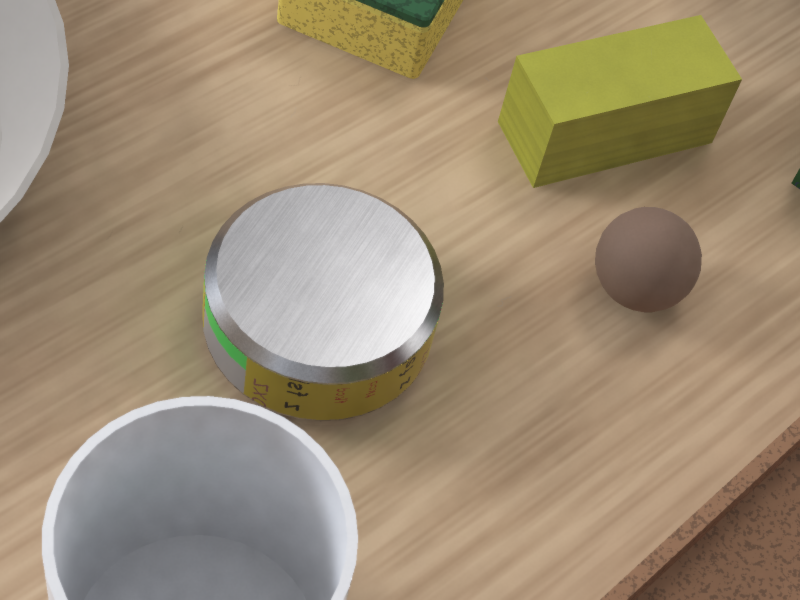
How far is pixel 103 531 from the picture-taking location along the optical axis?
0.486 metres

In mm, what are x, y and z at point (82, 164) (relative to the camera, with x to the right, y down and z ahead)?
(-123, -52, 604)

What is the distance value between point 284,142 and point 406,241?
0.089 metres

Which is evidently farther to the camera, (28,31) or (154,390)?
(28,31)

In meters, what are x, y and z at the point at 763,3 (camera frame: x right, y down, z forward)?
(0.163, -0.133, 0.702)

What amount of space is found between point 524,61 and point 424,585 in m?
0.210

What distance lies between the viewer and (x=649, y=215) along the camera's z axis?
57.8 cm

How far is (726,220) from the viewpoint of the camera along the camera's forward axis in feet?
2.070

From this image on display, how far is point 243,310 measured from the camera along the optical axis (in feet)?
1.759

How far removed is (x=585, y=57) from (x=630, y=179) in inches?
2.18

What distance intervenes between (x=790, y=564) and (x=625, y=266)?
4.76 inches

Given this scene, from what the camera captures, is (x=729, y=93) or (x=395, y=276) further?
(x=729, y=93)

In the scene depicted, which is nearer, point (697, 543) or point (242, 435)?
point (242, 435)

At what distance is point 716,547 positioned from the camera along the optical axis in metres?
0.546

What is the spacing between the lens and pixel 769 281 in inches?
24.29

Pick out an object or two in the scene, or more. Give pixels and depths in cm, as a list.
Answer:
- ball (648, 259): 57.0 cm

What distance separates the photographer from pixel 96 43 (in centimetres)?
63.8

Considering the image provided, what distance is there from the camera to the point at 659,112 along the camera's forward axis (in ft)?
2.020
